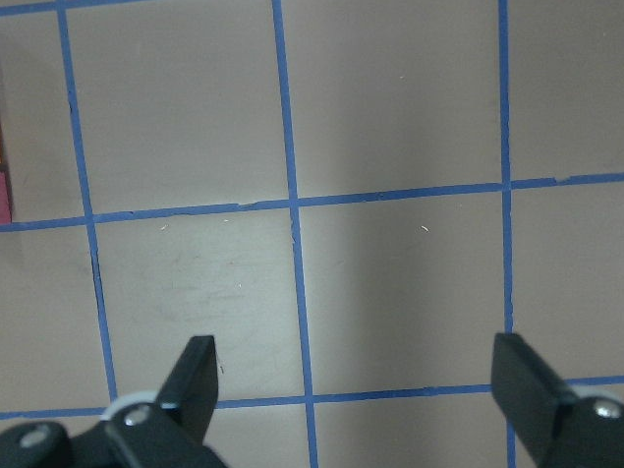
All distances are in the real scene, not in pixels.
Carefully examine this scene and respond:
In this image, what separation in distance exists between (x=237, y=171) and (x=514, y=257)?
331mm

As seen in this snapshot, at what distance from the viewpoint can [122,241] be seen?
1.773 ft

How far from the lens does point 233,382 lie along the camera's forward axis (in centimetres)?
55.8

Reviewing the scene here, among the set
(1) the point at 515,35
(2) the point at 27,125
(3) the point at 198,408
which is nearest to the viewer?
(3) the point at 198,408

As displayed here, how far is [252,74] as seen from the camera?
508 millimetres

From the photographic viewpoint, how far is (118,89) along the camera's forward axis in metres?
0.517

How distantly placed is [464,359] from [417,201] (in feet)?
0.645

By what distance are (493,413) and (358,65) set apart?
43.6cm

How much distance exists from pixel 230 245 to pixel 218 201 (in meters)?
0.053

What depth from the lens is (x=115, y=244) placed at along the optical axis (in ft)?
1.776

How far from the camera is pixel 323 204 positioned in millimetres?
523

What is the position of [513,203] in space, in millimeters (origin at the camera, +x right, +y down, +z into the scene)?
(227, -35, 513)

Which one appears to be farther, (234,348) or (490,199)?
(234,348)

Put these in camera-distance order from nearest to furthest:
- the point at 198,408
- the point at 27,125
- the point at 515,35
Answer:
the point at 198,408 < the point at 515,35 < the point at 27,125

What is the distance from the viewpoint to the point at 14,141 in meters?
0.531

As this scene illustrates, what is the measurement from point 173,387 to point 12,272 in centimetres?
54.6

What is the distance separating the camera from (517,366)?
12.5cm

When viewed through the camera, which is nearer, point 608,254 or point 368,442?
point 608,254

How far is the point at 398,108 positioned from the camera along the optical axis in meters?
0.505

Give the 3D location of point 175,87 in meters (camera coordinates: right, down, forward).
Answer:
(-0.152, -0.163, 0.514)

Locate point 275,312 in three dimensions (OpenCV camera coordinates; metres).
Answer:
(-0.043, 0.092, 0.543)

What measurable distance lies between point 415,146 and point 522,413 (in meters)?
0.419

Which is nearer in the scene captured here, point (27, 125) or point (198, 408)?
point (198, 408)
